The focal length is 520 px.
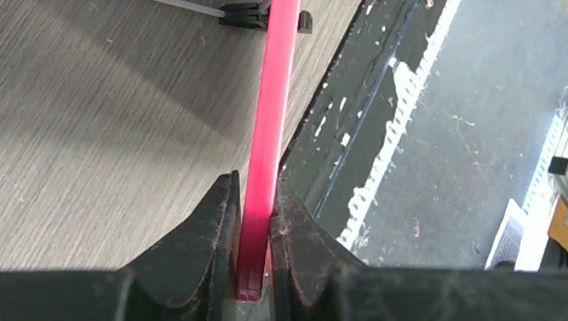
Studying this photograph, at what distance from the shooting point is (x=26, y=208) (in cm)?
29.8

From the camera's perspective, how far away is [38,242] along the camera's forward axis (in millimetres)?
306

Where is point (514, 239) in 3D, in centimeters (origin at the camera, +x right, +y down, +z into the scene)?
(33.2, 11.2, 78.0)

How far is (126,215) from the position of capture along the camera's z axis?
0.343m

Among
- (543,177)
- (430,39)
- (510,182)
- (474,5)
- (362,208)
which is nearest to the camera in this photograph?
(362,208)

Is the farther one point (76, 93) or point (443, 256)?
point (443, 256)

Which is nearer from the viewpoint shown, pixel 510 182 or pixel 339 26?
pixel 339 26

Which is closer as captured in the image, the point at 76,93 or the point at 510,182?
the point at 76,93

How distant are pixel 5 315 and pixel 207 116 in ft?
1.138

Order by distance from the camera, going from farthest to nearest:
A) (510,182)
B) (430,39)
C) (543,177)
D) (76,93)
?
(543,177)
(510,182)
(430,39)
(76,93)

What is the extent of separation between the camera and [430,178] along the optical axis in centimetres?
59.8

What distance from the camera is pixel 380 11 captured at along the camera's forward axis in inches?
19.37

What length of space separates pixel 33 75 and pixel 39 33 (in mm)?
24

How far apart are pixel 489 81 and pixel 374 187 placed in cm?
24.9

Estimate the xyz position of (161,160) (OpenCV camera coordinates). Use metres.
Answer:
(-0.084, 0.000, 0.354)

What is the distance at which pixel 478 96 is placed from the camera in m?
0.646

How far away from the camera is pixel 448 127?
60.6 centimetres

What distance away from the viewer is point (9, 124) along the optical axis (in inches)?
11.12

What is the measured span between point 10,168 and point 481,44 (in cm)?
54.0

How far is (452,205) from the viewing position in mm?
641

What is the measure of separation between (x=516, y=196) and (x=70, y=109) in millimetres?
657

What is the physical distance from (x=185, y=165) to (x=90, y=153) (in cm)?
7.2

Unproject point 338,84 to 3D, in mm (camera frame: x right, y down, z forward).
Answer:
(48, -69, 467)
